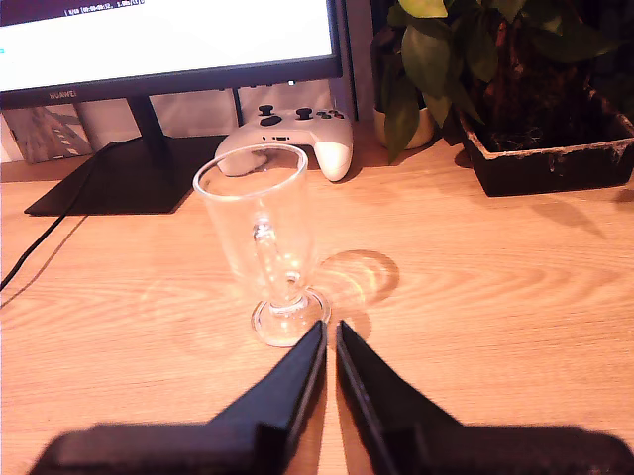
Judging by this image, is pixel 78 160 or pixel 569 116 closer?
pixel 569 116

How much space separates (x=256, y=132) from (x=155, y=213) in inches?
5.39

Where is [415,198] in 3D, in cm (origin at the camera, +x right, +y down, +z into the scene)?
(8.5, -3.6, 41.2)

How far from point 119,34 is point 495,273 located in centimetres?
37.3

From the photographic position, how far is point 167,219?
1.471 feet

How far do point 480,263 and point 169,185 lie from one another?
1.123ft

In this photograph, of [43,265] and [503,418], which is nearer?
[503,418]

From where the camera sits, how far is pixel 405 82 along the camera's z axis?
43.9cm

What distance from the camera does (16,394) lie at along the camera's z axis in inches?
11.47

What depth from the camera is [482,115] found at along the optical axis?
0.432 metres

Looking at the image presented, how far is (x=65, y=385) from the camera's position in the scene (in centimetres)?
29.2

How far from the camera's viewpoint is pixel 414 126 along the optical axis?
457 mm

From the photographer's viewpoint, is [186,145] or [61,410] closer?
[61,410]

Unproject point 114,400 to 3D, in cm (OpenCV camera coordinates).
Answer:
(-12.7, 9.9, 27.6)

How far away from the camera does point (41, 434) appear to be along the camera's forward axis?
0.263 meters

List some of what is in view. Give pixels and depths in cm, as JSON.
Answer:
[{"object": "potted plant", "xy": [495, 69], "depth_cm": 36.8}]

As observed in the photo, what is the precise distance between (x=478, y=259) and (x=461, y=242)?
0.024 m

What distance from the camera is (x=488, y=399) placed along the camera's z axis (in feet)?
0.781
